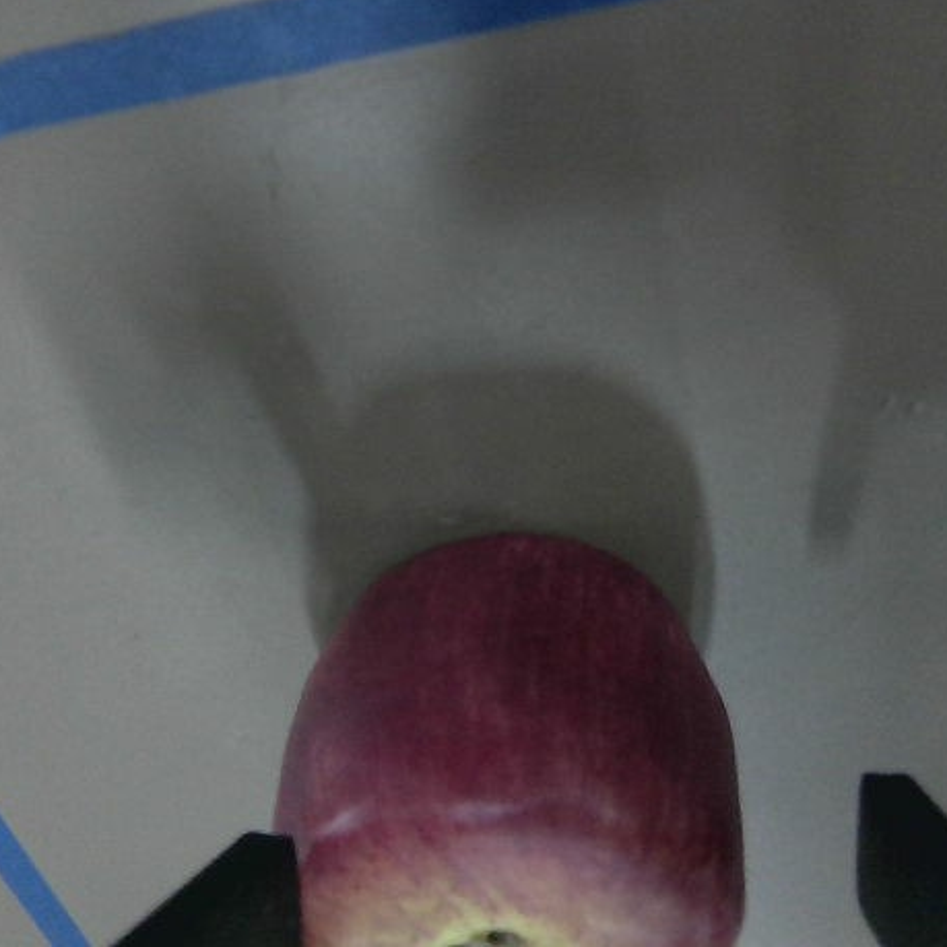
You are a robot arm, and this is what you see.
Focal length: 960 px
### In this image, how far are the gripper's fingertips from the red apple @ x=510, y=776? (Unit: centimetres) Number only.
3

